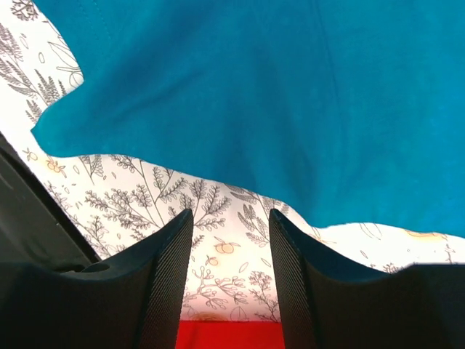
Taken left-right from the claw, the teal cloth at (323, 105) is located 0.045m to the right.
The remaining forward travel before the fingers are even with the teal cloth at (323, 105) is 0.033m.
